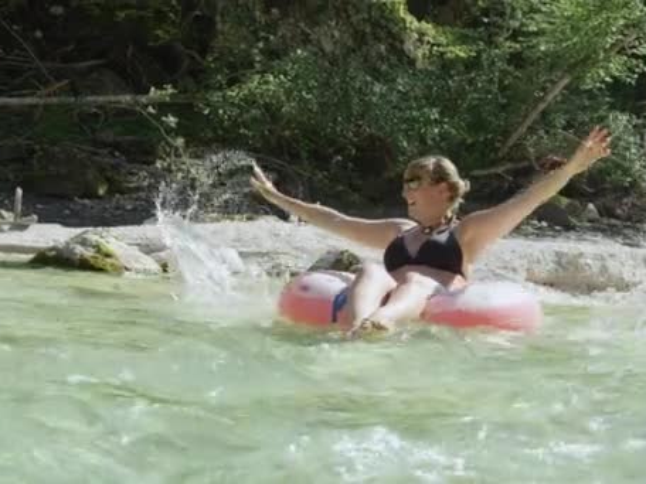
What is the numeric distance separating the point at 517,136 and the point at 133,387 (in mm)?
10417

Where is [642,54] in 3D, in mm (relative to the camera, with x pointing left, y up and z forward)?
(-3805, 2237, 13769)

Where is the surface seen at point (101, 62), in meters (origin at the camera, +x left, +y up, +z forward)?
(2.96, 2.40, 15.71)

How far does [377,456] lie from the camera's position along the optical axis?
3.18m

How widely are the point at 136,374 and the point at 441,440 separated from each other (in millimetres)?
1372

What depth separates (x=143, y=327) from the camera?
562 centimetres

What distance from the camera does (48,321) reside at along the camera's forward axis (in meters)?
5.60

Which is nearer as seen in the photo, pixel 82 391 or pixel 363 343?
pixel 82 391

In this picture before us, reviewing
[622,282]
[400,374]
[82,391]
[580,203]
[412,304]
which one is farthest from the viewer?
[580,203]

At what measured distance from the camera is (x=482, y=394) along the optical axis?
13.7 ft

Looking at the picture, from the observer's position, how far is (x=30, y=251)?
9.40 meters

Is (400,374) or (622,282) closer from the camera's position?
(400,374)

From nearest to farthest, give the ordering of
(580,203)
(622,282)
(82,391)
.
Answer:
(82,391), (622,282), (580,203)

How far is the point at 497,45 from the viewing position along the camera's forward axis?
13952 mm

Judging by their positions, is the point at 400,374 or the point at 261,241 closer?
the point at 400,374

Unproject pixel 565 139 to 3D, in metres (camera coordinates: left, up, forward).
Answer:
(-2.87, 1.21, 13.68)

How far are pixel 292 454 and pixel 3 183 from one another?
11.6 metres

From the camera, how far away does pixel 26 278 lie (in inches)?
300

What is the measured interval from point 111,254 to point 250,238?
173cm

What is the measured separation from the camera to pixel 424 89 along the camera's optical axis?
1350 centimetres

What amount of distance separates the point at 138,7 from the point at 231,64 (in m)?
2.17

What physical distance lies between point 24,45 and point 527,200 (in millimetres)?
11238

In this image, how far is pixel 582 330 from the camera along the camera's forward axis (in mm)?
6381
